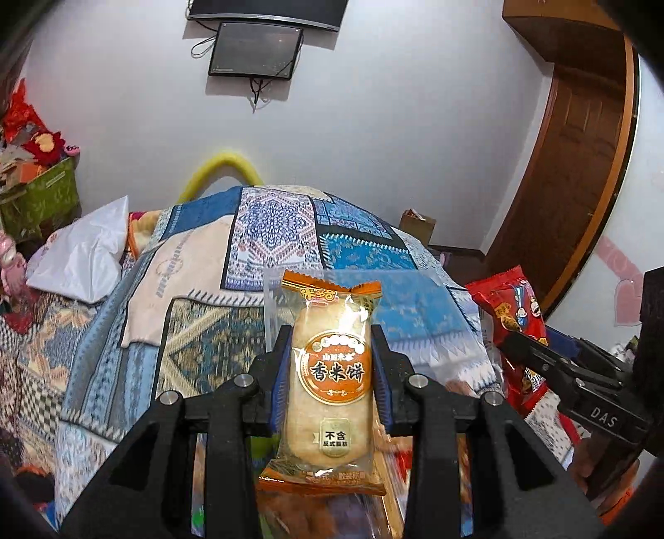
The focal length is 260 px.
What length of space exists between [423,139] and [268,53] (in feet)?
3.260

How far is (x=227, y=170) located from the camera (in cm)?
116.0

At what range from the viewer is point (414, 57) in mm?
989

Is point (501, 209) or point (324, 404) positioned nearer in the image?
point (324, 404)

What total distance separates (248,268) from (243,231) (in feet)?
0.261

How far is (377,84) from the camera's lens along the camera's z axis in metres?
1.072

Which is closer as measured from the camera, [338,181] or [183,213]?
[183,213]

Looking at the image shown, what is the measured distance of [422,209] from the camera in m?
1.655

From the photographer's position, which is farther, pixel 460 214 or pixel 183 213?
pixel 460 214

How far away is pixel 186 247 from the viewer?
1.344 ft

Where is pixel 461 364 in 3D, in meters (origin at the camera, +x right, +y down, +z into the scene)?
(0.195, 0.146, 0.332)

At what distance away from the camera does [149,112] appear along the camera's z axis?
33.30 inches

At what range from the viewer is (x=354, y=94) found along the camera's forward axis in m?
1.091

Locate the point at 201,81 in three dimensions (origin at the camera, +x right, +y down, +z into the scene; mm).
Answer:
(-623, -887, 851)

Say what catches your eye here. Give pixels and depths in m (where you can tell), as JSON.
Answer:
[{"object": "clear plastic box", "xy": [415, 307]}, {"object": "orange rice cracker packet", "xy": [332, 386], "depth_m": 0.090}, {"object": "wooden door", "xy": [581, 166]}, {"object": "blue patchwork quilt", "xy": [270, 232], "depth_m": 0.478}, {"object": "white bag", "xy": [87, 253]}]

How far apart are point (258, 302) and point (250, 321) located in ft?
0.125

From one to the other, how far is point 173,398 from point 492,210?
91.73 inches

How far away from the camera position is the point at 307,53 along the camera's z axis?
2.954ft
